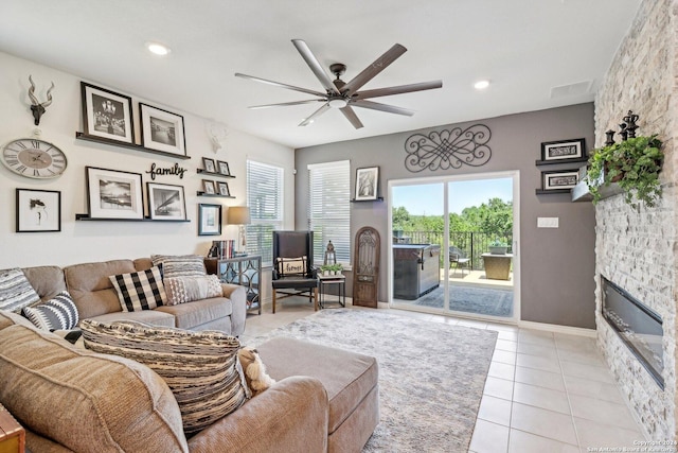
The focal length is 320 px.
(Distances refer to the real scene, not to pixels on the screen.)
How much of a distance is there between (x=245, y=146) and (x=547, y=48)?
3.99m

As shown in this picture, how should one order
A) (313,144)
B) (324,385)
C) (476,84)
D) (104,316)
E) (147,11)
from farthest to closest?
(313,144) > (476,84) > (104,316) > (147,11) > (324,385)

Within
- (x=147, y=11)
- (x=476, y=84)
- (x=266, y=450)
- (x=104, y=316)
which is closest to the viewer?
(x=266, y=450)

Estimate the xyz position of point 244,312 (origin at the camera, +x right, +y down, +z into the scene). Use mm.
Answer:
(-1133, 1025, 3842)

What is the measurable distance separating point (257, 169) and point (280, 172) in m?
0.55

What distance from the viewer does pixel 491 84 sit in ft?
11.0

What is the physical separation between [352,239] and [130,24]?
13.1 ft

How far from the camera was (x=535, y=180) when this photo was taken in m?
4.14

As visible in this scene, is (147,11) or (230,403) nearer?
(230,403)

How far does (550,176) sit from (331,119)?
114 inches

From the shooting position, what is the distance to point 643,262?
2.11 m

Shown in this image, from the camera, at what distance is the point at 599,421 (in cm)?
217

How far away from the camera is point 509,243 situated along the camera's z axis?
437cm

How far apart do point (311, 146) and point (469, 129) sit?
107 inches

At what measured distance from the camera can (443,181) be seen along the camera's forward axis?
479cm

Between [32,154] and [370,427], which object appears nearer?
[370,427]

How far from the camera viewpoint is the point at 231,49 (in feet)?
8.82

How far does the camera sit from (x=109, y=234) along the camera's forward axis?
3.42m

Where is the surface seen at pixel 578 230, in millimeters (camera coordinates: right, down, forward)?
(2901, 51, 3887)

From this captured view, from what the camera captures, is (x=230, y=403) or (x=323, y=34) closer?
(x=230, y=403)

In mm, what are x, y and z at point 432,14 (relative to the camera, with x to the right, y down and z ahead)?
(653, -1476, 2240)

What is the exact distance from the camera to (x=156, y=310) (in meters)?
3.11

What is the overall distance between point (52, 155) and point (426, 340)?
4.20 meters
